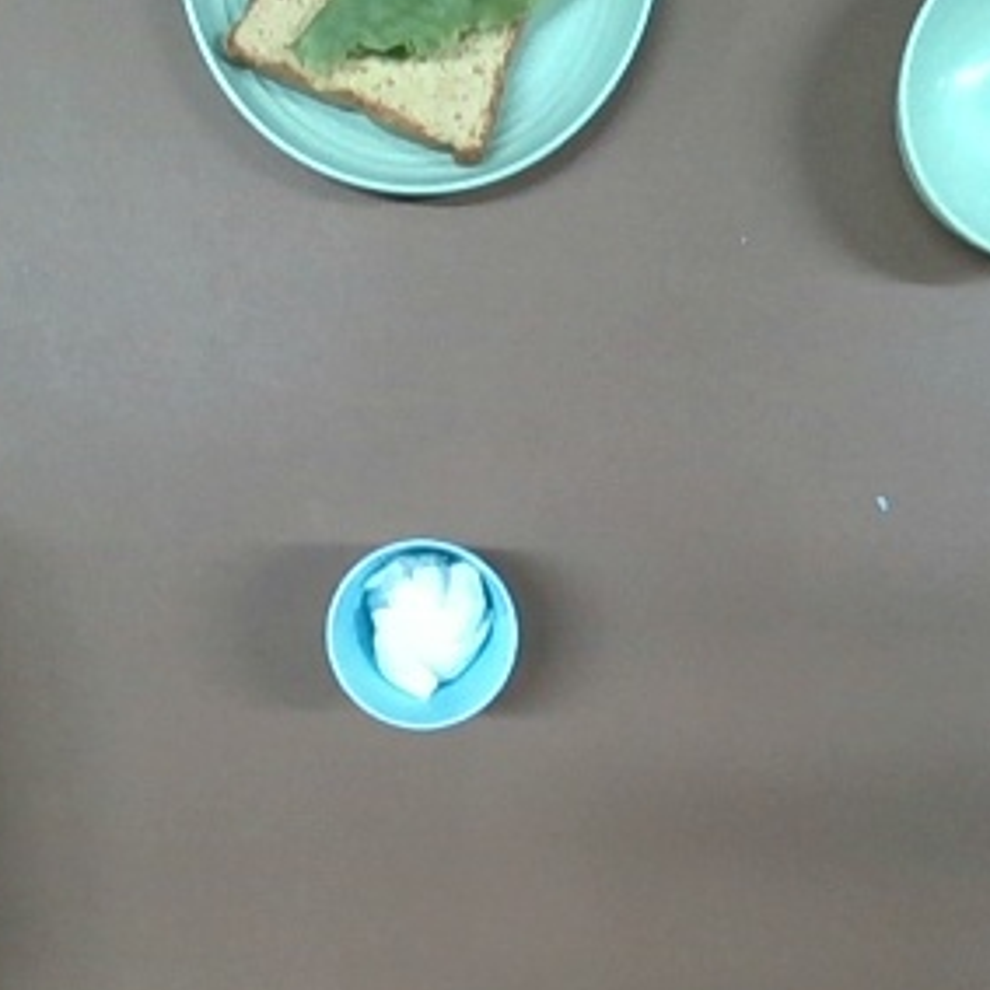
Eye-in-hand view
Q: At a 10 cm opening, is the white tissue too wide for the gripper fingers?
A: no
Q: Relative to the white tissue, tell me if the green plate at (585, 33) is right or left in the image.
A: right
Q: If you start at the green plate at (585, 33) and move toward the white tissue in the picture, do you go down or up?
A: down
